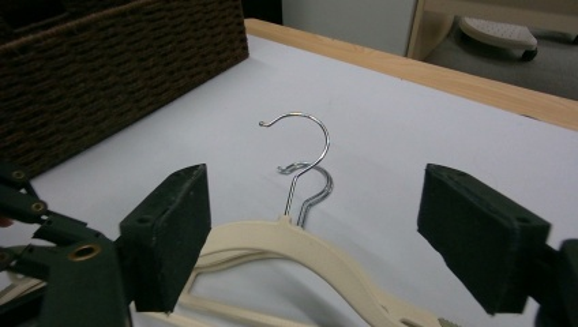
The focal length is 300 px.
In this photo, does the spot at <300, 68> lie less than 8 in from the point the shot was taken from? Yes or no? no
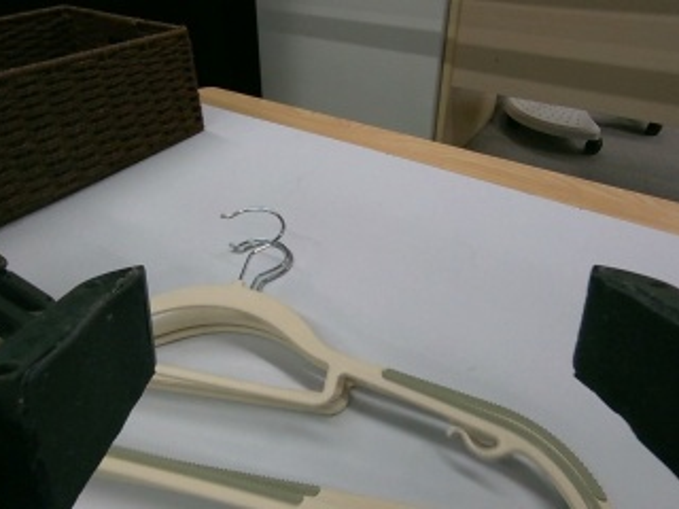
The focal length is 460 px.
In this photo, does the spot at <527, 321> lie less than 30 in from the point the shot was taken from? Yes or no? yes
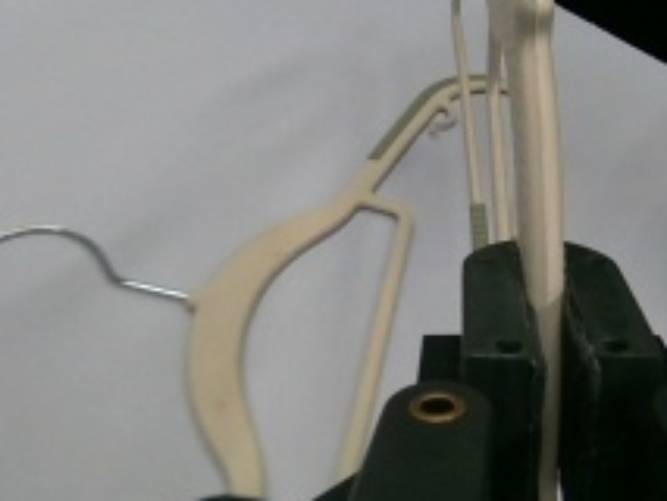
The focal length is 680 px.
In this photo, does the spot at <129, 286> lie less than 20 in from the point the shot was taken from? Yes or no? yes
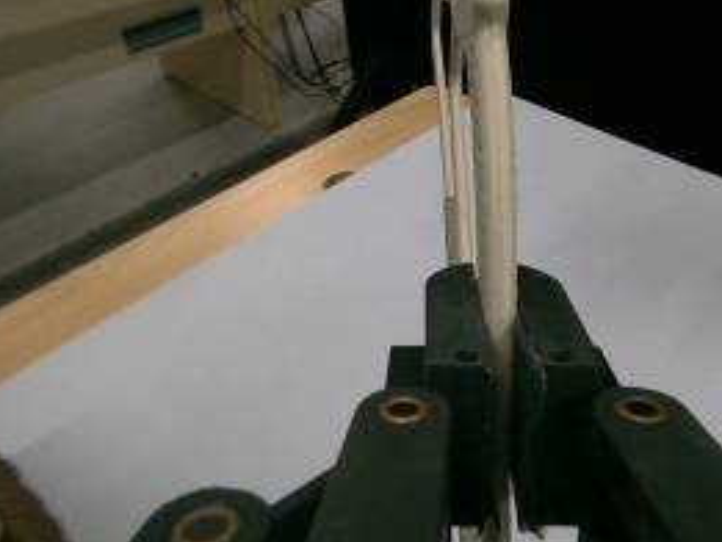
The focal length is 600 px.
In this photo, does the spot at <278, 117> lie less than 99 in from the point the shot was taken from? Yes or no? yes
